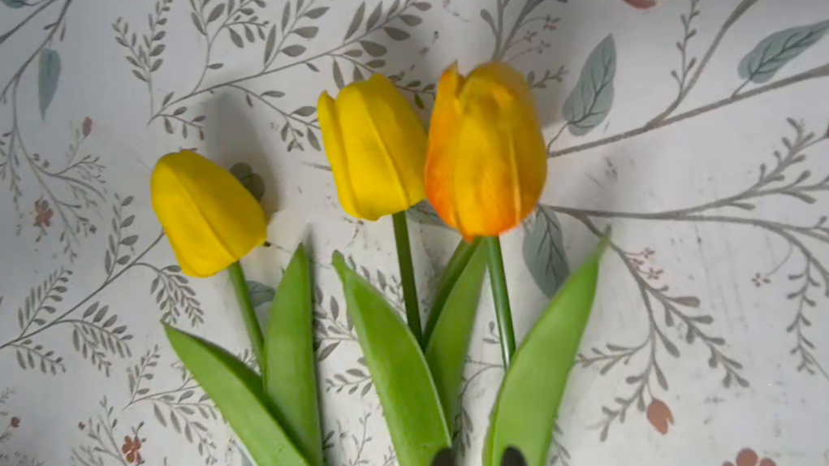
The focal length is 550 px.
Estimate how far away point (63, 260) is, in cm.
25.4
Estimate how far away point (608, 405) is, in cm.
18.1
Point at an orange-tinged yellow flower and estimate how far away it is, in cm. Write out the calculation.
Pixel: (487, 160)
Opposite edges: (428, 151), (546, 151)
Span in pixels = 546 − 428 = 118 px
True span ≈ 3.2 cm
Depth = focal length × true span ÷ span in pixels = 550 × 3.2 ÷ 118 = 14.9 cm
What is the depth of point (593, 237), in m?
0.178
